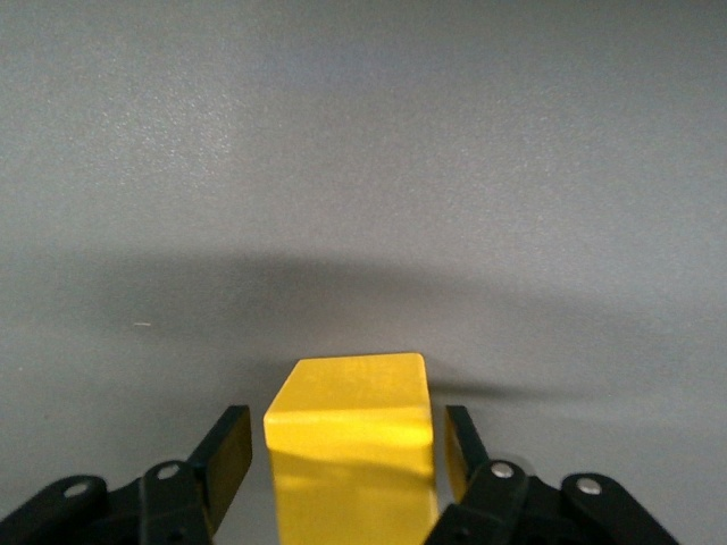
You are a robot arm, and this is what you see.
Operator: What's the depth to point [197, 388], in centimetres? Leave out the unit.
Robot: 18.0
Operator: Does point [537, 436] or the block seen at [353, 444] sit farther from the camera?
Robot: point [537, 436]
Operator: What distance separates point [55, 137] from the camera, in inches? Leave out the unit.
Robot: 6.7
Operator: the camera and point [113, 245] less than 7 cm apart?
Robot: No
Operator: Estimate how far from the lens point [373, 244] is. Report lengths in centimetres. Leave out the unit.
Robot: 16.8
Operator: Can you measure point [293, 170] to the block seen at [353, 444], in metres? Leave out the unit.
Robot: 0.100
